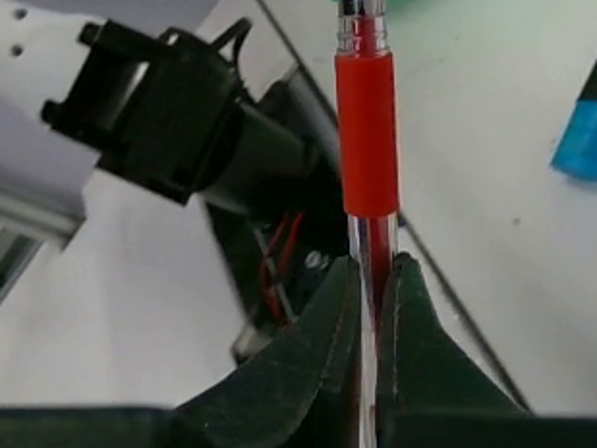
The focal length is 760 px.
Next: depth of the spot at (22,364) minus depth of the spot at (329,230). Answer in inches. 12.2 inches
What depth does the camera see the spot at (536,234) at? Answer in inches. 13.1 inches
Where along the depth axis is the spot at (255,433), counting from the camera? Answer in inches. 2.8 inches
Work out how far the spot at (130,288) is from the camera's viewpoint. Answer in inches. 24.9 inches
Distance of the spot at (107,126) from the lens? Answer in inches. 16.0 inches
How far from the camera would you say the spot at (105,147) is? Answer in inches. 15.8 inches
